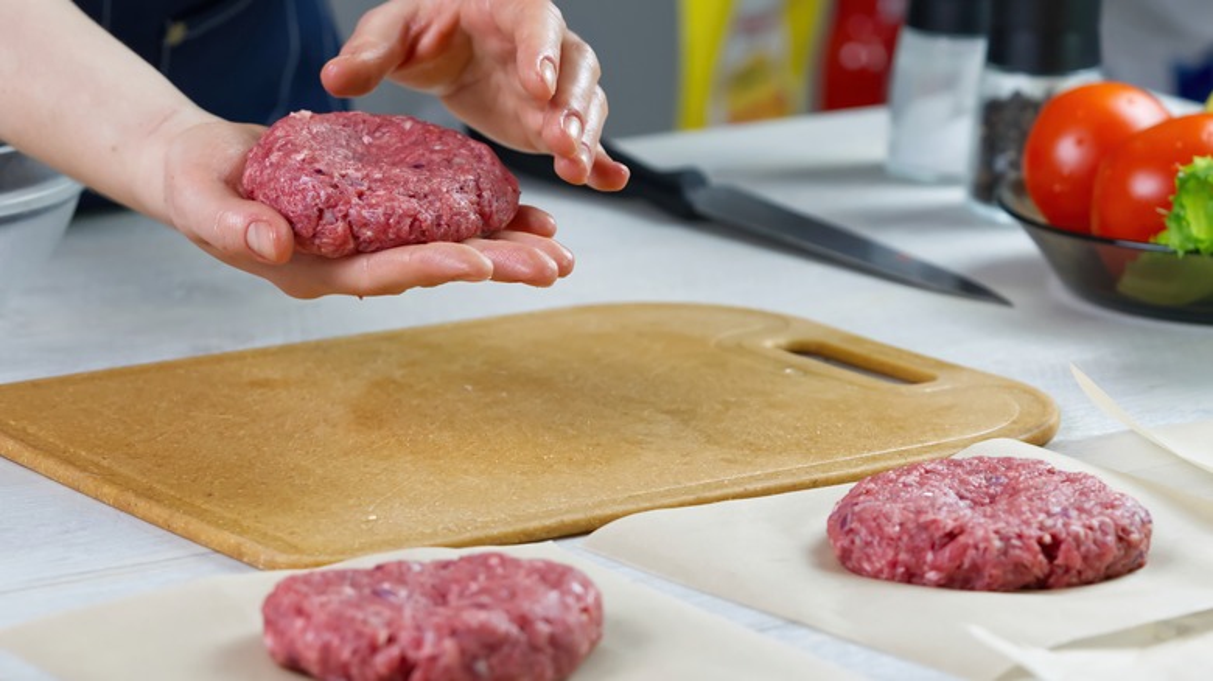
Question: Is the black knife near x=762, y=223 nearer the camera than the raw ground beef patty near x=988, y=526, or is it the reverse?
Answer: The raw ground beef patty.

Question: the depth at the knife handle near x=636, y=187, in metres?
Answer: Around 1.307 m.

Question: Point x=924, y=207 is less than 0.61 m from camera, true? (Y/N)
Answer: N.

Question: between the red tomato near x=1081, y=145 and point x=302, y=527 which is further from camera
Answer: The red tomato near x=1081, y=145.

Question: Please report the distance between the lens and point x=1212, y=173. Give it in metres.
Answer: Around 1.055 m.

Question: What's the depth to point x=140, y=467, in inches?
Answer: Around 36.1 in.

